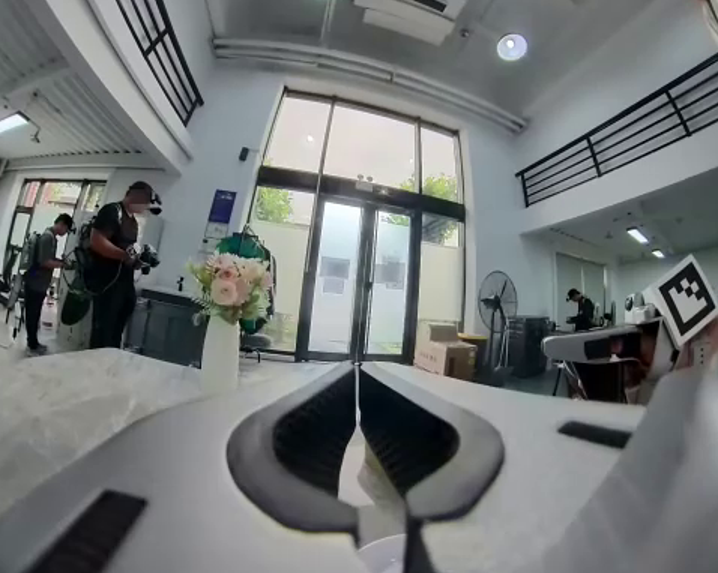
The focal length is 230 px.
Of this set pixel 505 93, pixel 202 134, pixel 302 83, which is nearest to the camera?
pixel 202 134

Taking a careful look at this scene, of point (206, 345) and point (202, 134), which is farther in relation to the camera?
point (202, 134)

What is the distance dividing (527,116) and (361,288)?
4.762 m

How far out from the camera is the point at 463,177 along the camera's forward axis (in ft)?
11.472

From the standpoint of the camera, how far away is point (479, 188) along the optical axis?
3.330m

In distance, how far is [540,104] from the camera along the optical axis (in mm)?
2842

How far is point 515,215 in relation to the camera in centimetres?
349.2

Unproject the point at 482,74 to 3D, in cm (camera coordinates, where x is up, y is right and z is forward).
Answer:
(402.2, 248.9, 294.6)

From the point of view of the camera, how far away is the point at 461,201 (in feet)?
11.583

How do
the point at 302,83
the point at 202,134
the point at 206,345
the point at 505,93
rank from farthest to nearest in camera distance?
the point at 505,93, the point at 302,83, the point at 202,134, the point at 206,345

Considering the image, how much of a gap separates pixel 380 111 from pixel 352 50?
1281mm

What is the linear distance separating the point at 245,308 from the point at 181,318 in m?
2.186

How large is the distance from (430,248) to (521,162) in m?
2.749

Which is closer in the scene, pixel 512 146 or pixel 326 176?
pixel 326 176

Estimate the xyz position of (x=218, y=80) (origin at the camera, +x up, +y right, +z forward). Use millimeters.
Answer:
(3209, -2252, 2338)

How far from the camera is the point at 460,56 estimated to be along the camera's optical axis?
2.679m

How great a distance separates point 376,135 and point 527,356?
3.993m

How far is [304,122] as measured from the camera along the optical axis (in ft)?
9.753

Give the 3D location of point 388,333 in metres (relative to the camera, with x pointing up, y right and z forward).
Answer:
(-0.669, 0.410, 3.187)

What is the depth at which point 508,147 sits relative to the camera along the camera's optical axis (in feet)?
11.693

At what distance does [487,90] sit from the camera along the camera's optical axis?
10.774 feet

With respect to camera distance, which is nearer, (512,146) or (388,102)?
(388,102)

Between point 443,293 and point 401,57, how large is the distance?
14.234 ft
